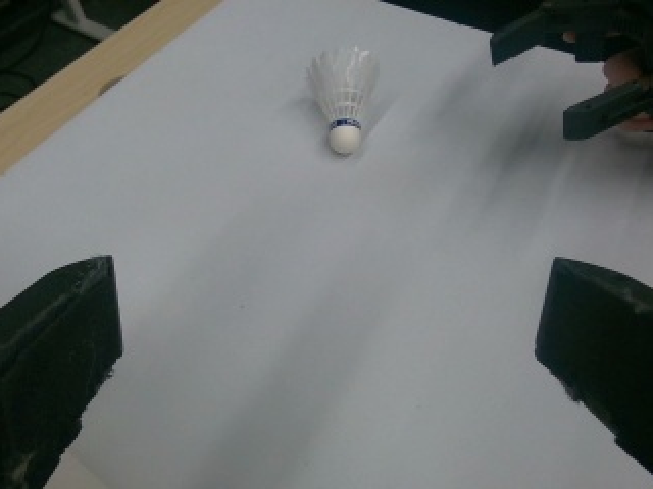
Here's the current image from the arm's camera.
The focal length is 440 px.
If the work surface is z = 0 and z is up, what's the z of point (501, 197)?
around 0.0 centimeters
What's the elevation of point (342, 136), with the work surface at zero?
around 2.1 centimeters
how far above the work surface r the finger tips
around 17.4 centimeters
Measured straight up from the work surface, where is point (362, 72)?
around 4.5 centimeters
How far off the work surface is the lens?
around 27.2 centimeters
